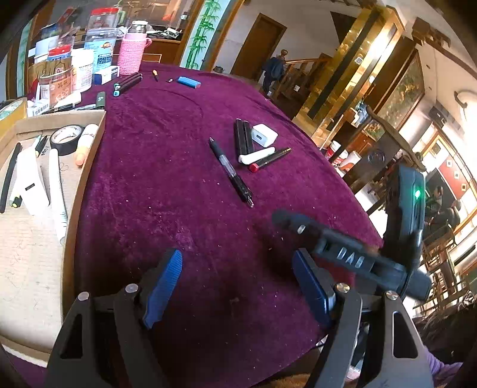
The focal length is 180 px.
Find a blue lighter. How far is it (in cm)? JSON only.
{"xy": [188, 81], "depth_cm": 44.4}
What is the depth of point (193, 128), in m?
0.30
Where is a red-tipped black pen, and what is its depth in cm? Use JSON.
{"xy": [269, 159], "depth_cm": 30.8}
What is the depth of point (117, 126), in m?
0.23
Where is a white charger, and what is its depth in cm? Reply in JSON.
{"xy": [264, 135], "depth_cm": 34.4}
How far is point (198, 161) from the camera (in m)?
0.25
